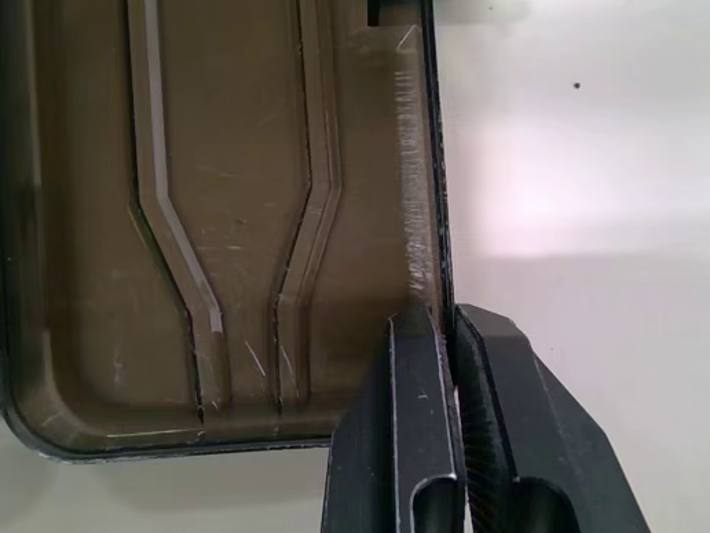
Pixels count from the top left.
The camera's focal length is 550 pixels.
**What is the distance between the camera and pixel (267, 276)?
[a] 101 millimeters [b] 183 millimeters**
a

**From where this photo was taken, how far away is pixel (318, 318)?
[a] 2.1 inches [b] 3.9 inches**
b

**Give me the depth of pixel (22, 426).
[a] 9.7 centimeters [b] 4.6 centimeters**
a

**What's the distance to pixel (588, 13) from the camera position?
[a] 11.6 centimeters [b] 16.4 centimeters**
a

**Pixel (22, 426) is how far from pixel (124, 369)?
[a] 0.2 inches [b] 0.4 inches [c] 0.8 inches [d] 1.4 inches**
c

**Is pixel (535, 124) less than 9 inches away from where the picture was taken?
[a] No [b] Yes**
b

